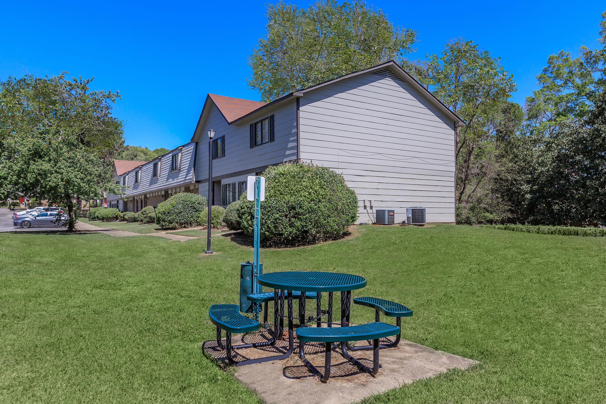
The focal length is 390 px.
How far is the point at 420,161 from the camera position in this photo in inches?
762

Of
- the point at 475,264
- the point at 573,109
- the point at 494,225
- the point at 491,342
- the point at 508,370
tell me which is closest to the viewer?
the point at 508,370

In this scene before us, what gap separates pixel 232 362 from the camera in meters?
4.10

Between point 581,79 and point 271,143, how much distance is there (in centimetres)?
2878

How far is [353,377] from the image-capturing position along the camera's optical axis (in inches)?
149

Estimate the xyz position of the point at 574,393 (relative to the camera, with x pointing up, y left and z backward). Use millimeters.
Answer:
(-1681, -2380, -3432)

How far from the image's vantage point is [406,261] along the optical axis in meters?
9.52

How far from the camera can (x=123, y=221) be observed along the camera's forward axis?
37875mm

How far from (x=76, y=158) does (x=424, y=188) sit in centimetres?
1675

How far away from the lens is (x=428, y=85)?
1216 inches

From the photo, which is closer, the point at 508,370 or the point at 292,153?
the point at 508,370

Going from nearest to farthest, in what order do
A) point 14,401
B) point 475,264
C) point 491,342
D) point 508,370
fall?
point 14,401, point 508,370, point 491,342, point 475,264

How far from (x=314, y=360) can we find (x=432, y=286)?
4.06 meters

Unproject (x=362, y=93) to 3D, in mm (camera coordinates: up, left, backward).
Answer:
(4897, -2690, -17609)

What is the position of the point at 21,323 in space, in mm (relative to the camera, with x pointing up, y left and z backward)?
(-1667, 3863, -5371)

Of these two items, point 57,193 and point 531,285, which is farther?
point 57,193

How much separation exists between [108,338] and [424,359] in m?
3.80

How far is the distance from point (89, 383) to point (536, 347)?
483 cm

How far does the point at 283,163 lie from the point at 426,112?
27.7 feet

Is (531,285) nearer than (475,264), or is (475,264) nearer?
(531,285)

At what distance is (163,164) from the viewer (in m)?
31.6

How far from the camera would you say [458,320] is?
575cm

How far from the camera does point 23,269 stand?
8695 mm
